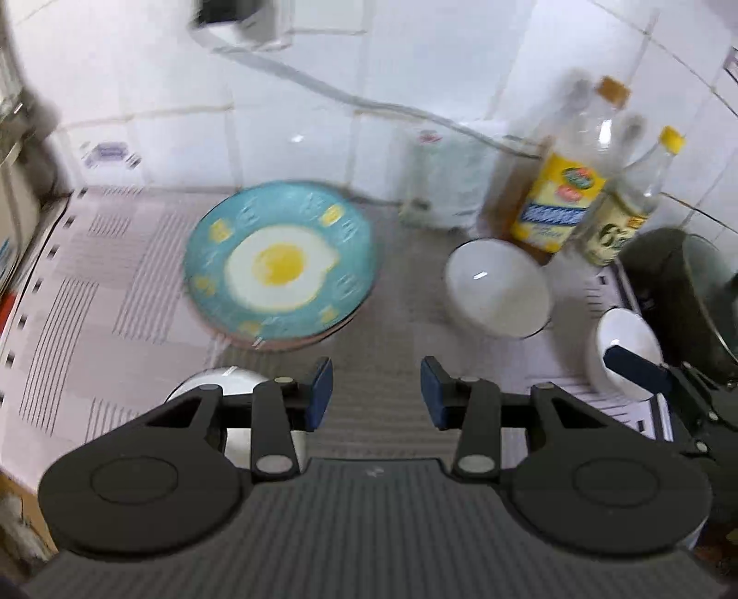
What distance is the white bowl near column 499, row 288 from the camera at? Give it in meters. 0.387 m
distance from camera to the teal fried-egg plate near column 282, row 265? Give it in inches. 14.2 in
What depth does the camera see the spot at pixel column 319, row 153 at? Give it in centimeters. 41.0 cm
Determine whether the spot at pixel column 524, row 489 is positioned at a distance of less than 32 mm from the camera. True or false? false
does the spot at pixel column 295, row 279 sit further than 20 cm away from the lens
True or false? true
